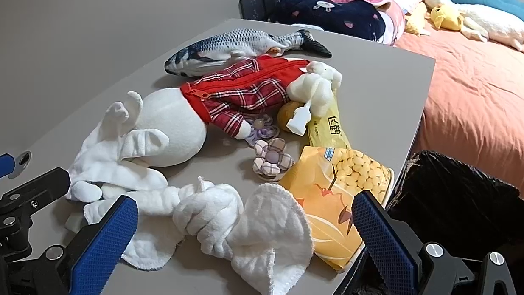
The distance between the lens and the plush fish is 38 cm.
The physical width of the small fabric flower at [271, 162] comes out to 4 cm.
The Euclidean distance from the plush fish at [212, 54] to the knotted white towel at [264, 236] measures 29 cm.
The distance from the camera to the knotted white towel at [264, 236] comes out to 16 cm.
The black trash bag sits 28 cm from the camera.
